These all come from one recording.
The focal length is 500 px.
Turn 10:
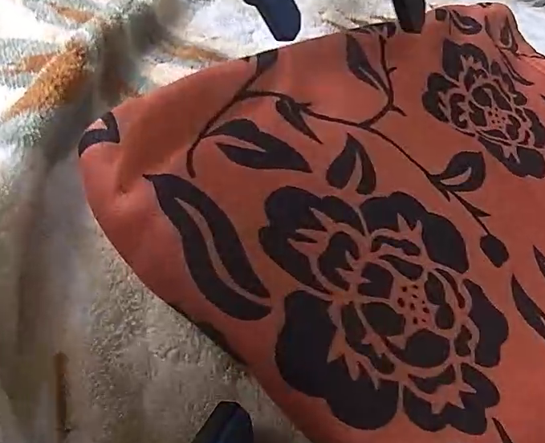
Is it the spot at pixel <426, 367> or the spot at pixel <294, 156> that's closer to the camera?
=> The spot at pixel <426, 367>.
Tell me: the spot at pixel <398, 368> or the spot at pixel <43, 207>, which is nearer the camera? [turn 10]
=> The spot at pixel <398, 368>.
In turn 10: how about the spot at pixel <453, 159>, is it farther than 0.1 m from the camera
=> Yes.
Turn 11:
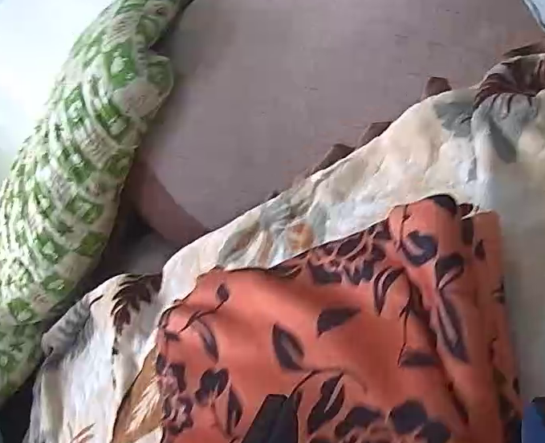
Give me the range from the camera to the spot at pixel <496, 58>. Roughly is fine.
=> 0.39 m.
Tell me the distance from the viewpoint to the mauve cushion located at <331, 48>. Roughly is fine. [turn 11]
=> 0.44 m.
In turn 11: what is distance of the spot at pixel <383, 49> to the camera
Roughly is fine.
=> 0.42 m.
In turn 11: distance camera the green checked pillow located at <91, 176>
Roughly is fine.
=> 0.52 m.
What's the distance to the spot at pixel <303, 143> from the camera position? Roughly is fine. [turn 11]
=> 0.48 m.
